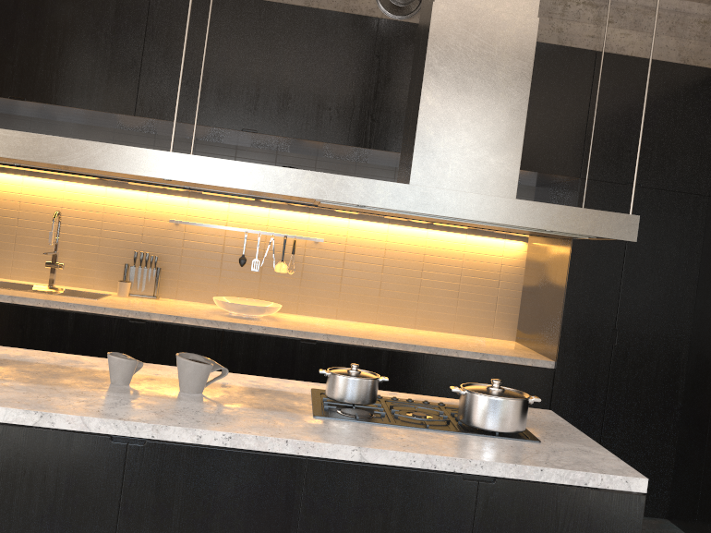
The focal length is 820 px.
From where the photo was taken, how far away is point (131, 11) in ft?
16.8

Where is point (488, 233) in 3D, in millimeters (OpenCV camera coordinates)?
(1032, -260, 6369)

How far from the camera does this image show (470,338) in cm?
621

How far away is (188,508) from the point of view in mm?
2522

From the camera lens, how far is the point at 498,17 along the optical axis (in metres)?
2.81

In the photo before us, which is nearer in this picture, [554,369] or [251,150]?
[554,369]

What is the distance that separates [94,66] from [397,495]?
12.0ft

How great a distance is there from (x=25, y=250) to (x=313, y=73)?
263 centimetres

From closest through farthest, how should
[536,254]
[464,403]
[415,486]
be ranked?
[415,486] < [464,403] < [536,254]

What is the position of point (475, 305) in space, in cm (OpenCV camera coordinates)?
(93, 30, 638)

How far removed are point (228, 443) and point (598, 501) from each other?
1178 mm

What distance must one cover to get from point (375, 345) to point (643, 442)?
190cm

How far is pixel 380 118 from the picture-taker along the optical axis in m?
5.26

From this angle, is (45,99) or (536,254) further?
(536,254)

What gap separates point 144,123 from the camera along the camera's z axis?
18.0ft

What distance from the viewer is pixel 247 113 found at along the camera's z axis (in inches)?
205

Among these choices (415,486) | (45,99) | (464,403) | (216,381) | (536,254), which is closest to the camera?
(415,486)

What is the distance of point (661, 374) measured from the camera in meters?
5.46

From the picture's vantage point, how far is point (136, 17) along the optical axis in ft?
16.8

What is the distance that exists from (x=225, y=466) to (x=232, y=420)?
19 cm

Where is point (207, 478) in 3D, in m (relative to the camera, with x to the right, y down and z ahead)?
(-0.45, 0.64, 2.52)

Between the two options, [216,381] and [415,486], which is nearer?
[415,486]

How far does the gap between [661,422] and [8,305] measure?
169 inches
